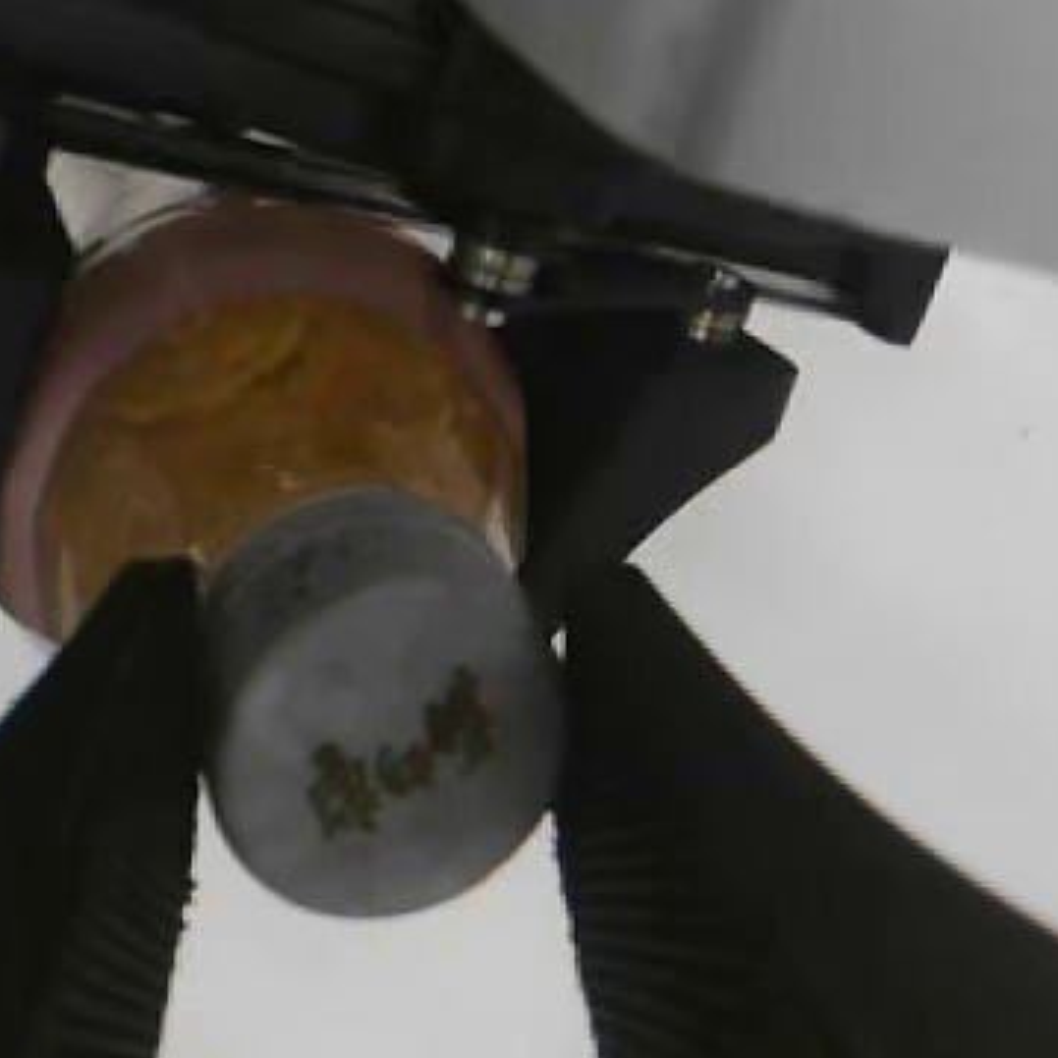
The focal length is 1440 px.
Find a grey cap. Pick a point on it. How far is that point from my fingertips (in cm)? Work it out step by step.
Where the fingertips would meet: at (385, 670), depth ≈ 12.1 cm
Grey cap: at (381, 664), depth ≈ 10.2 cm
Forward = object depth − fingertip depth = 10.2 − 12.1 = -1.9 cm
Right of the fingertips ≈ 0.0 cm
Down from the fingertips ≈ -0.4 cm
Straight-line distance = √(forward² + right² + down²) = √((-1.9)² + 0.0² + (-0.4)²) = 1.9 cm
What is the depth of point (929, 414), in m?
0.371
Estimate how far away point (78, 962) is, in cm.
7.2
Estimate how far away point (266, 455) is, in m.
0.127
